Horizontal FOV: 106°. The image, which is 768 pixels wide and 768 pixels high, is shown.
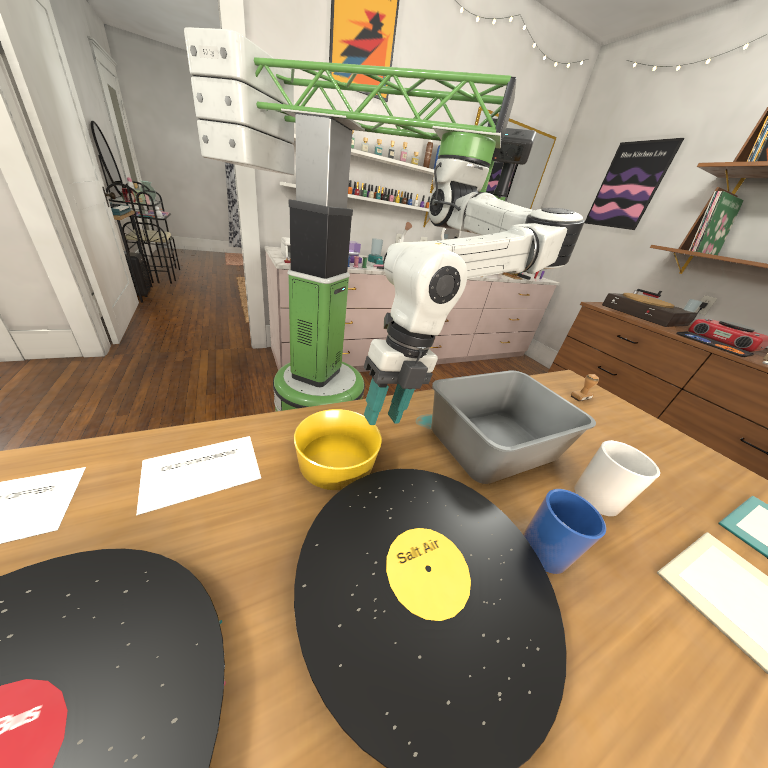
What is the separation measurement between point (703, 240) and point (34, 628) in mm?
2864

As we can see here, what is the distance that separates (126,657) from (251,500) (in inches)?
7.21

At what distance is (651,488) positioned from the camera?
21.94 inches

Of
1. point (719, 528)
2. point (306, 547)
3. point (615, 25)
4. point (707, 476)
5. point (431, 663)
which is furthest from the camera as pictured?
point (615, 25)

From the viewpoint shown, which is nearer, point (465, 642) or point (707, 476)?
point (465, 642)

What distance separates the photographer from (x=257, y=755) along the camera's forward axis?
0.230m

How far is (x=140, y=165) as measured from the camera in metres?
4.251

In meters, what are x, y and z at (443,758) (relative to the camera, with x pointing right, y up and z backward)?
(0.046, -0.287, -0.222)

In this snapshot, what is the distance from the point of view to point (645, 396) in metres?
1.834

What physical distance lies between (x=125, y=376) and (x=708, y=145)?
4.043m

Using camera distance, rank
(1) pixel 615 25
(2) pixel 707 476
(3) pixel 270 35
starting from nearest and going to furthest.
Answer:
1. (2) pixel 707 476
2. (3) pixel 270 35
3. (1) pixel 615 25

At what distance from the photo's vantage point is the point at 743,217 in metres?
1.778

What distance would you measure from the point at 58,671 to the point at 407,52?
286.5cm

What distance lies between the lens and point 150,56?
12.397 feet

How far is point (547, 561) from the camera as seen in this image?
0.381 metres

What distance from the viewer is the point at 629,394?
1.909m

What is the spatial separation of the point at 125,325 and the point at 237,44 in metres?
2.389

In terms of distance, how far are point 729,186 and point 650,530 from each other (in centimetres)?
263.8

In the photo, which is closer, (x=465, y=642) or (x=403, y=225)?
(x=465, y=642)

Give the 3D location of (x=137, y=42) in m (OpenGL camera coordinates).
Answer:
(-3.131, 4.338, -3.681)

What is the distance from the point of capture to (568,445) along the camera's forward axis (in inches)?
21.44

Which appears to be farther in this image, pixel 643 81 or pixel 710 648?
pixel 643 81

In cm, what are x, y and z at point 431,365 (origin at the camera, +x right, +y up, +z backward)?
(7.1, 2.8, -43.4)
